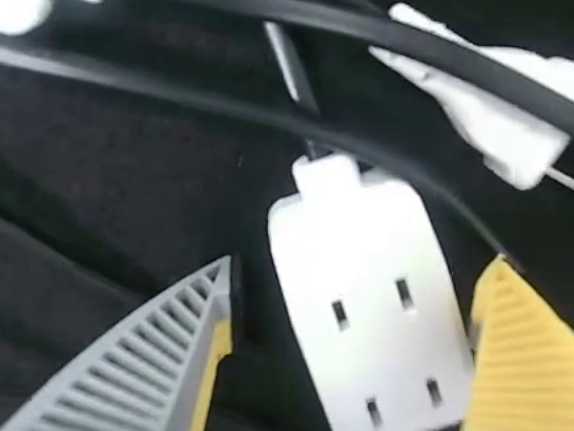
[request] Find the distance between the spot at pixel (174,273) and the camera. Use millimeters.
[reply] approx. 119 mm
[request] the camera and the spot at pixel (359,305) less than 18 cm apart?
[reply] yes
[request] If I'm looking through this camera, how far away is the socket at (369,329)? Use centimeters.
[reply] approx. 11.1 cm
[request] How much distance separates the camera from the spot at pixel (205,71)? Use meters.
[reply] approx. 0.105 m
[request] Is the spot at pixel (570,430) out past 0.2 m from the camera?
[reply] no
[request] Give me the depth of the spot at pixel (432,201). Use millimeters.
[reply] approx. 117 mm
